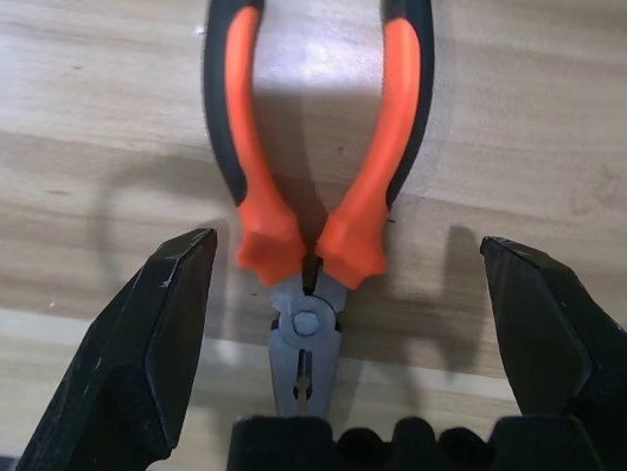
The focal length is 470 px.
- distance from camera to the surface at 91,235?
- Around 5.9 in
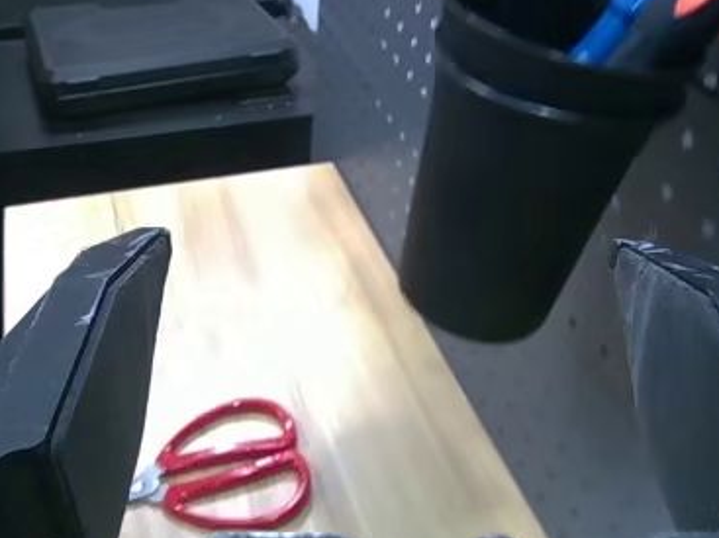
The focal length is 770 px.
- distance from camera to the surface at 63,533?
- Around 3.4 in
